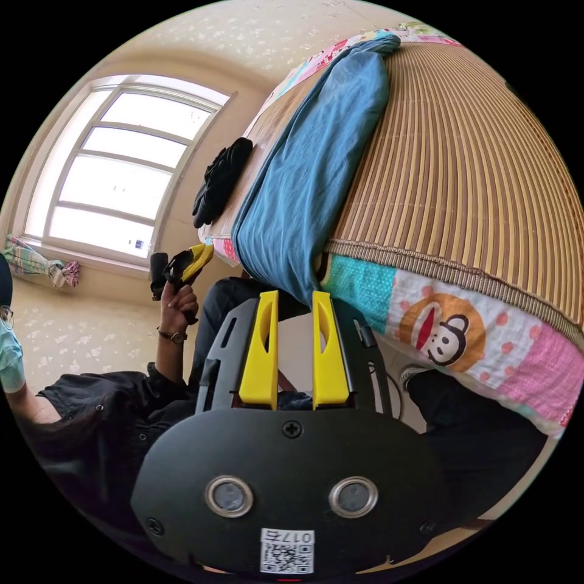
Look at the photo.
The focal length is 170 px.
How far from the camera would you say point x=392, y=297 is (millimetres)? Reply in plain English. From where the picture was taken, point x=392, y=297 is about 100 millimetres away.
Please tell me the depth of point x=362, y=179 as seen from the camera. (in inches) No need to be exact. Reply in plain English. Relative to the camera, point x=362, y=179 sits at a depth of 5 inches.
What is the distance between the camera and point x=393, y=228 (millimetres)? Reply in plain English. The distance between the lens and point x=393, y=228 is 95 millimetres.
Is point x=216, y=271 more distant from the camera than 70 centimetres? yes
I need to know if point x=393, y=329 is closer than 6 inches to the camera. yes
